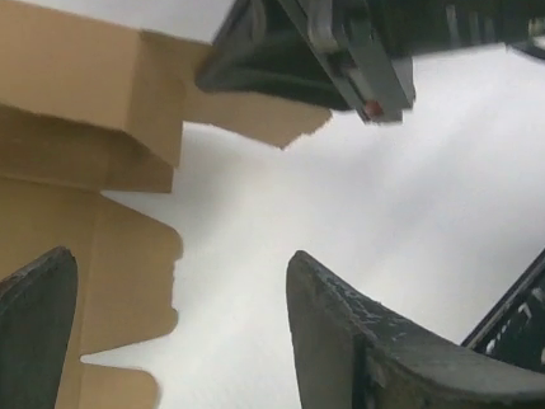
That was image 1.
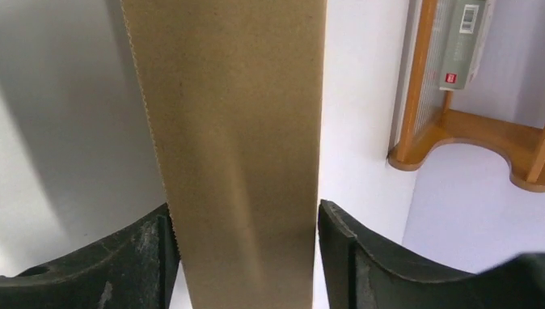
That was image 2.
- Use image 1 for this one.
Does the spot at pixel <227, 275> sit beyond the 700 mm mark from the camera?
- no
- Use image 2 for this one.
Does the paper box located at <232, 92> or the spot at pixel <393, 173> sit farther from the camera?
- the spot at pixel <393, 173>
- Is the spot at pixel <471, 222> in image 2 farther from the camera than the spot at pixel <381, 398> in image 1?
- yes
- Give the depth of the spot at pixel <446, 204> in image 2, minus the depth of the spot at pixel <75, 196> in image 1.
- 338 mm
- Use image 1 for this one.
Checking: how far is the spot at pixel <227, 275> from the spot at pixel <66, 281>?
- 182 mm
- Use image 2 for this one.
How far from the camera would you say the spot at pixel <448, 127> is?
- 516 mm
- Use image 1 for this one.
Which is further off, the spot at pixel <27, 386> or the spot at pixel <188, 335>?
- the spot at pixel <188, 335>
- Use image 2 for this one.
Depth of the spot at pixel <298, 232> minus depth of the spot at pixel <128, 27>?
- 37 mm
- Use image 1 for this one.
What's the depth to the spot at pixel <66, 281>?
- 132 mm
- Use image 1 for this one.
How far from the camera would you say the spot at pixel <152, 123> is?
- 233 mm
